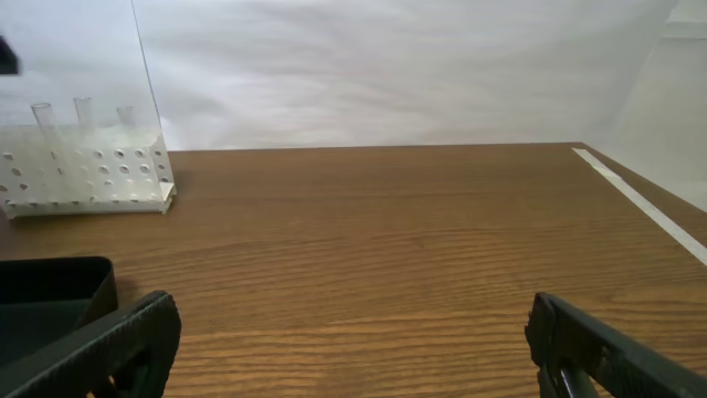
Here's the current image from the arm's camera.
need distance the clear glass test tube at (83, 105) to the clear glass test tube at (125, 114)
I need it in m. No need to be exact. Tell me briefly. Somewhere around 0.06 m.
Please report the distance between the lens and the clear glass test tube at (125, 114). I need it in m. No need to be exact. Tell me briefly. Looks like 0.54 m.
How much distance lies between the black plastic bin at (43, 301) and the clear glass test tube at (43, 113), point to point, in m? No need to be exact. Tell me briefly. Somewhere around 0.37 m.
